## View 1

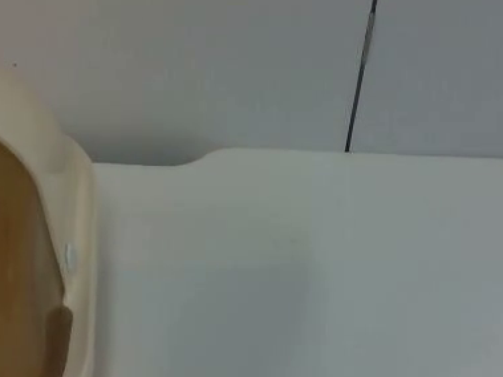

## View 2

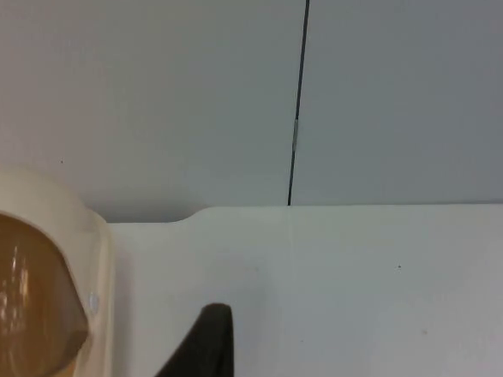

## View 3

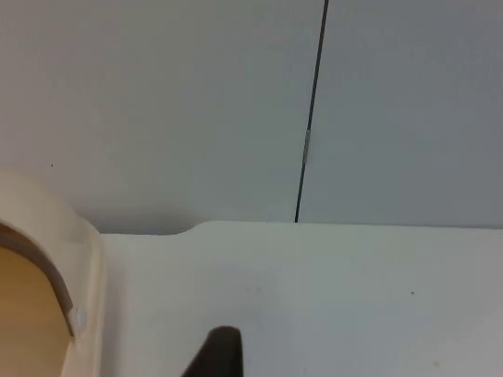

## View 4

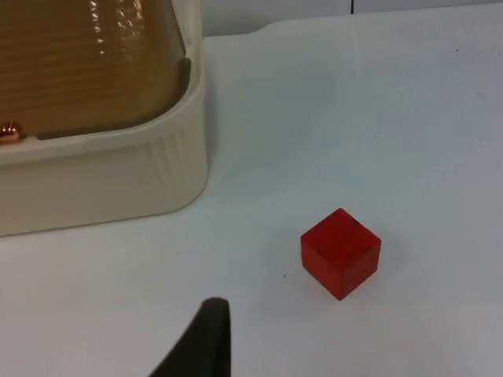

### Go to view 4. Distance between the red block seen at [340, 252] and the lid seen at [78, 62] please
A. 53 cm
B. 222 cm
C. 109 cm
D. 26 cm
D

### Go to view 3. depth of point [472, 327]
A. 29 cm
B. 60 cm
B

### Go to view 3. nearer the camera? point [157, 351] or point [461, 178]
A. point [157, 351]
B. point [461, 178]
A

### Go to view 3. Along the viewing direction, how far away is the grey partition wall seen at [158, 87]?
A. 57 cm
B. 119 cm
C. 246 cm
A

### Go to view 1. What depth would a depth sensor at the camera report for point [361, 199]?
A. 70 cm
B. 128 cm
A

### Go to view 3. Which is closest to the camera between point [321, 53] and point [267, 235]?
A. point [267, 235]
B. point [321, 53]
B

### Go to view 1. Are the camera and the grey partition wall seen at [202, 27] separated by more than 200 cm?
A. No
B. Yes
A

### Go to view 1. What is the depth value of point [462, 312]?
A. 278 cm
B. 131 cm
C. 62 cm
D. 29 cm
C

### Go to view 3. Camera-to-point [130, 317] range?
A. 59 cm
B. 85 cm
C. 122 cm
A

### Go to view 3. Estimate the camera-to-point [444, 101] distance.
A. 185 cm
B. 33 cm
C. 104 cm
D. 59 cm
D

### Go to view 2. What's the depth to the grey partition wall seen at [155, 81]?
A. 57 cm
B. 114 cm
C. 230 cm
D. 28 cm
A

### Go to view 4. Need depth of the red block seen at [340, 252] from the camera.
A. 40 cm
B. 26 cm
A

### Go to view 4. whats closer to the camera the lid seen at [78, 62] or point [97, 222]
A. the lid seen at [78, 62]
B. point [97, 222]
A

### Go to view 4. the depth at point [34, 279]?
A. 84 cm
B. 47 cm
B

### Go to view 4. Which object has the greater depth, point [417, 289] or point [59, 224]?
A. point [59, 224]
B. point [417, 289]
A

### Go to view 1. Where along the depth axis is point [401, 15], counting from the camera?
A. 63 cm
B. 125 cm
A

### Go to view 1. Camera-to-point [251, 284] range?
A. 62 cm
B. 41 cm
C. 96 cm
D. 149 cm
A

